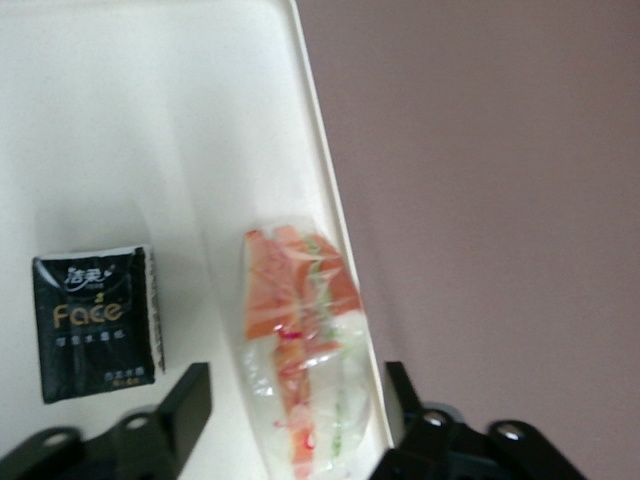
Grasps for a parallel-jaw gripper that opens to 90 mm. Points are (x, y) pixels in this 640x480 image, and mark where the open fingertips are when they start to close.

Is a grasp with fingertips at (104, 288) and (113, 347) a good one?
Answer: No

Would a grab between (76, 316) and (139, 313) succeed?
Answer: No

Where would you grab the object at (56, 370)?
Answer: [[32, 326], [179, 308]]

